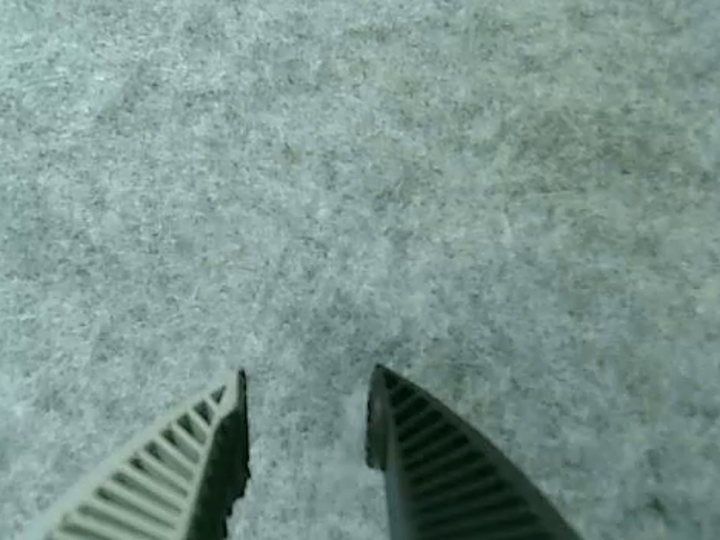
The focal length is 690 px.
**Need depth of the grey felt mat at x=325, y=86 from the camera. A rough figure will do.**
~17 centimetres

**Need depth of the point at x=594, y=346 from the camera. A rough figure will do.**
~17 centimetres

**Need depth of the point at x=134, y=206 from the camera. A rough figure will do.**
~17 centimetres

**Need depth of the point at x=350, y=31 from the camera. A rough figure will do.**
~18 centimetres

**Need depth of the point at x=165, y=68 from the camera. A rough figure will do.**
~17 centimetres

**Need depth of the point at x=396, y=294 from the camera. A rough figure will do.**
~17 centimetres

**Find the depth of the point at x=68, y=128. A rough figure will do.**
~17 centimetres

